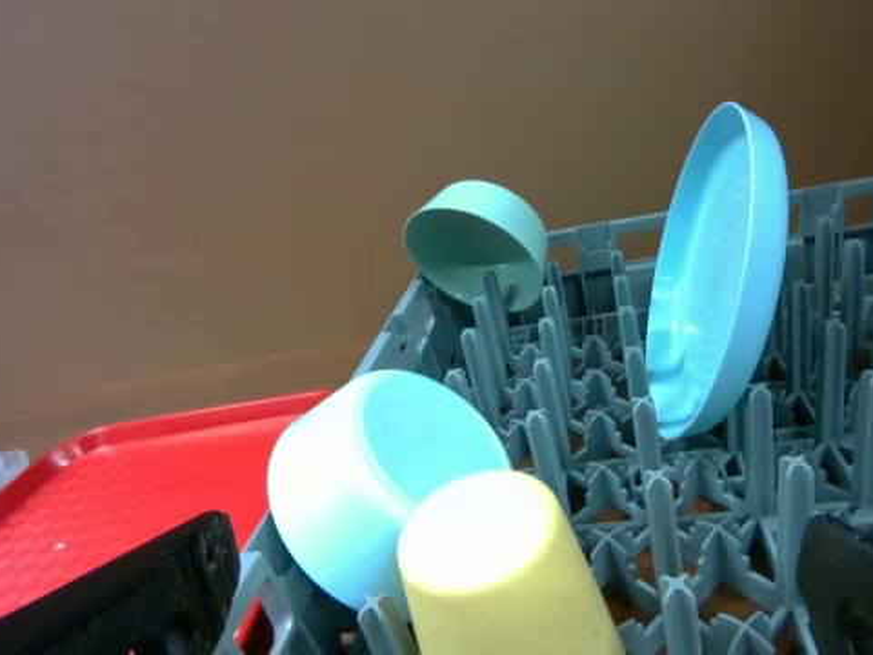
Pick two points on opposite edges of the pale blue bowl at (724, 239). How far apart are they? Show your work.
True size ~ 15.3 cm
Opposite edges: (682, 435), (753, 116)
Apparent size = sqrt((753 - 682)**2 + (435 - 116)**2) = 327 px
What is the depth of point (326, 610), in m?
0.269
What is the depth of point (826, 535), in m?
0.088
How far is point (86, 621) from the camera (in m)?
0.062
